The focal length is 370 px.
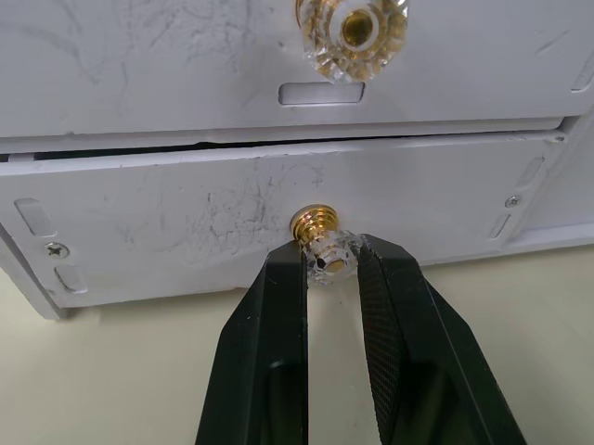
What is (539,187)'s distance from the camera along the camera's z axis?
0.113 meters

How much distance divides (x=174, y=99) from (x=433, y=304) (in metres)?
0.063

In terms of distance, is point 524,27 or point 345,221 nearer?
point 524,27

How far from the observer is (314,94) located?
77mm

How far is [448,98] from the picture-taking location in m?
0.084

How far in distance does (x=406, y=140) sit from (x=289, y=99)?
33 millimetres

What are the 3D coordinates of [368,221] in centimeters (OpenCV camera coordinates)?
(2.2, 0.1, 10.6)

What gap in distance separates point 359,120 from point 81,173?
0.205ft

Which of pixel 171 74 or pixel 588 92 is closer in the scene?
pixel 171 74

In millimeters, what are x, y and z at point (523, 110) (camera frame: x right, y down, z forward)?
(58, -27, 91)

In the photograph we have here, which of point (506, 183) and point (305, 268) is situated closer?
point (305, 268)

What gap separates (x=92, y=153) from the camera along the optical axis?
3.16 inches

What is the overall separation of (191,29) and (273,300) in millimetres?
52

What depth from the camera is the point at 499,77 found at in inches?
3.27

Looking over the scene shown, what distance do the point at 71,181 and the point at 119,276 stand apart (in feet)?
0.110

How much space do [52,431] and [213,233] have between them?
0.066 meters

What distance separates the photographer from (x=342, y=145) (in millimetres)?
89

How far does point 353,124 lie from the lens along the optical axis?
0.284 ft

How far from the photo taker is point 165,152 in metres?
0.083

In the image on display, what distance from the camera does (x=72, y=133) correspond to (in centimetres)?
7.3

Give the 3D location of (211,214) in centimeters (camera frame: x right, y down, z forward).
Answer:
(-2.1, -0.1, 9.4)
